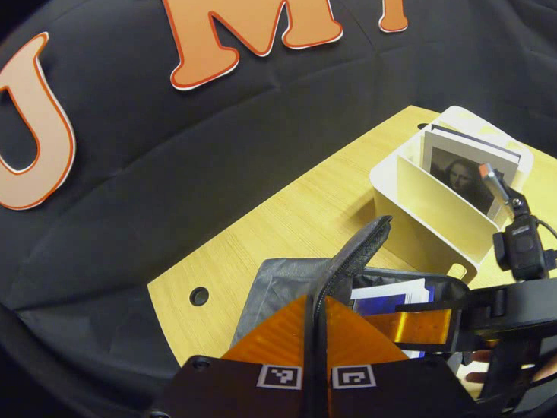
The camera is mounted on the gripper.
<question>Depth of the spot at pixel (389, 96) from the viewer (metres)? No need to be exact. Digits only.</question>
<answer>0.67</answer>
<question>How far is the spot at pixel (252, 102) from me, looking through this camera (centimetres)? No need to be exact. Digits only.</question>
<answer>43</answer>
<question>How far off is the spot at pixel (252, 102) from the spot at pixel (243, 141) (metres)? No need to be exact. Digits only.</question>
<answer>0.09</answer>
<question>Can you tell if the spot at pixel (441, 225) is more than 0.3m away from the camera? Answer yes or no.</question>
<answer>Yes</answer>
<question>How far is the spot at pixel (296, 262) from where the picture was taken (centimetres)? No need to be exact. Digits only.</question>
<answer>47</answer>
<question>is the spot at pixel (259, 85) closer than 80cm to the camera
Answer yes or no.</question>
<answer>Yes</answer>
